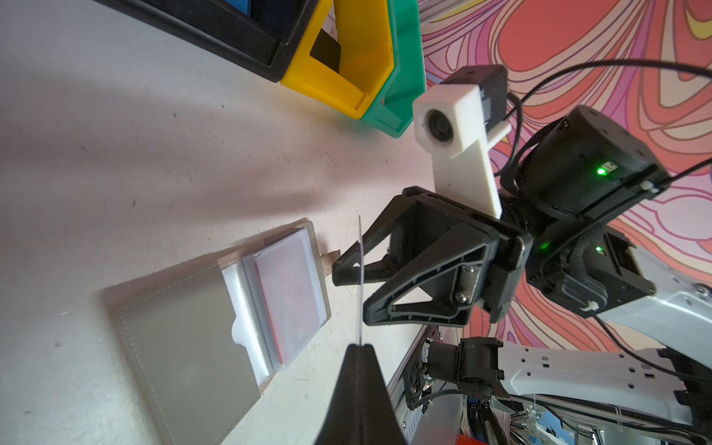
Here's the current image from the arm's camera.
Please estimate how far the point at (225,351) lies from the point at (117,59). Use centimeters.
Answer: 17.5
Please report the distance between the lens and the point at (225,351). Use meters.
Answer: 0.170
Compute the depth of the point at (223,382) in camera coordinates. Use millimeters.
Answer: 167
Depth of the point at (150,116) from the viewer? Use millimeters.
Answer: 147
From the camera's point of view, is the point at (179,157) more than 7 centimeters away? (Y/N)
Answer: Y
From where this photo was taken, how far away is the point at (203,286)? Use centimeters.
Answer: 16.1
